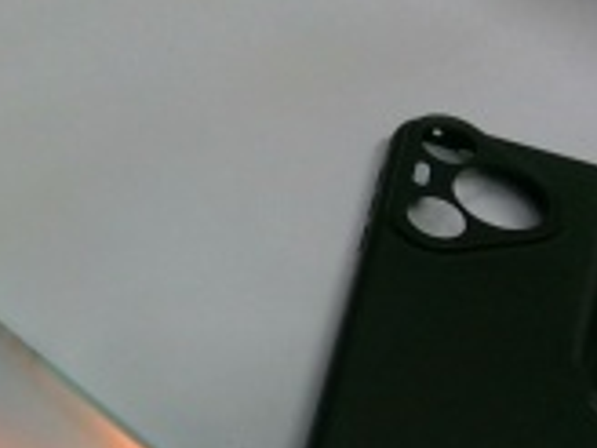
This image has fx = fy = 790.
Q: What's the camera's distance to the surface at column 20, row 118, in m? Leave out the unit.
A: 0.263
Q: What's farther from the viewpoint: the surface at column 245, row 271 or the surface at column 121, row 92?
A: surface at column 121, row 92
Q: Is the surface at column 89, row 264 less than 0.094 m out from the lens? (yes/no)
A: No.
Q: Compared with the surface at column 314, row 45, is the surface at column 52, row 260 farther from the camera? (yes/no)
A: No.
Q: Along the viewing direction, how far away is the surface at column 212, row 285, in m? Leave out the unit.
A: 0.229
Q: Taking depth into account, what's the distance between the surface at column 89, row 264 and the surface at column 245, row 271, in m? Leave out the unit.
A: 0.046
